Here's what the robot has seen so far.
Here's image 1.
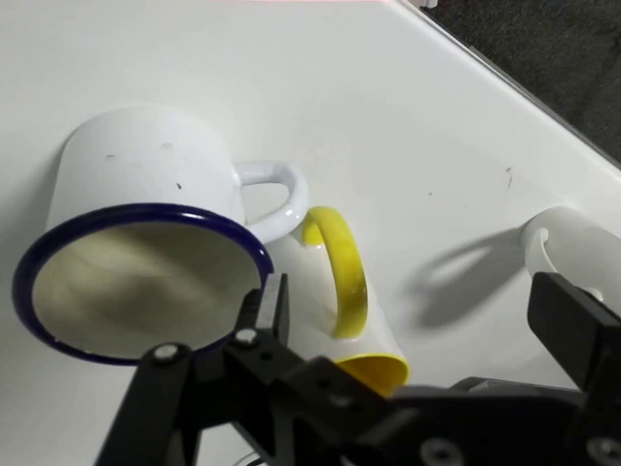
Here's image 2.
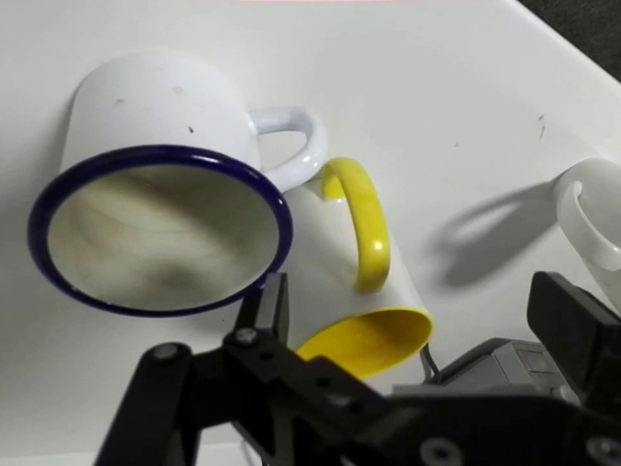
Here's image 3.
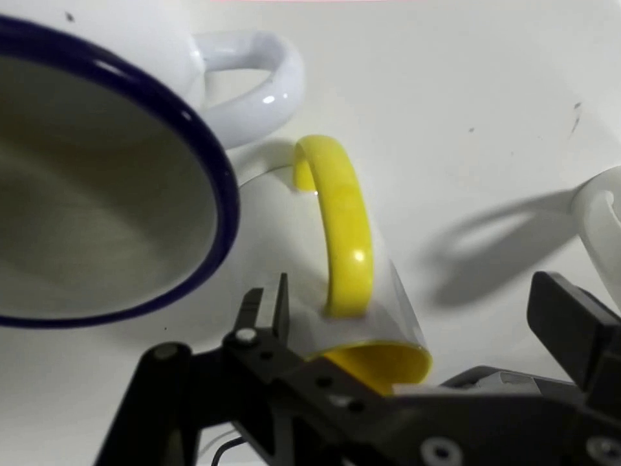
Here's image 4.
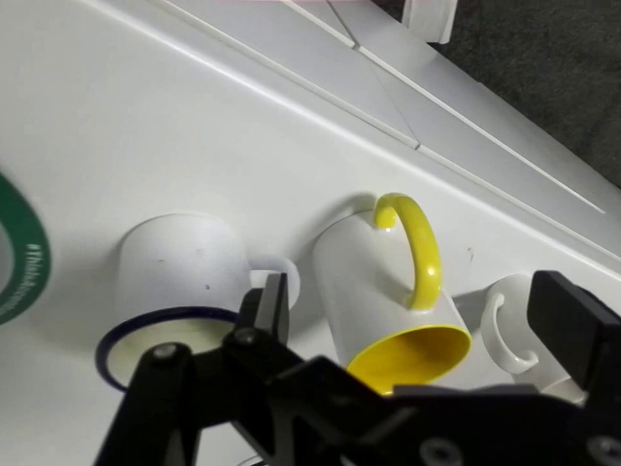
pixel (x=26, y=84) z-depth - 20.1cm.
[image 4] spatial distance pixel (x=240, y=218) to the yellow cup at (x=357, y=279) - 8.4cm.
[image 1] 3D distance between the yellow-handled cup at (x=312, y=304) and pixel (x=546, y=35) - 137.5cm.
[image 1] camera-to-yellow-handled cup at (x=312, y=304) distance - 23.1cm.
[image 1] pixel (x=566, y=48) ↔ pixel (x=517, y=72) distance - 15.6cm.
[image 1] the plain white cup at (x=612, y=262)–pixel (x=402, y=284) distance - 14.2cm.
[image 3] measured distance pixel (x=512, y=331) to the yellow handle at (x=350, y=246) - 34.2cm.
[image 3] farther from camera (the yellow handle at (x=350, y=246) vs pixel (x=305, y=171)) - Pixel (x=305, y=171).
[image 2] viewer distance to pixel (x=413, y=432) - 7.3cm.
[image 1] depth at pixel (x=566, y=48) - 131.3cm.
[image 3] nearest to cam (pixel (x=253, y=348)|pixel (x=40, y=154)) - Pixel (x=253, y=348).
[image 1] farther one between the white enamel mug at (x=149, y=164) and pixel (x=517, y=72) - Pixel (x=517, y=72).
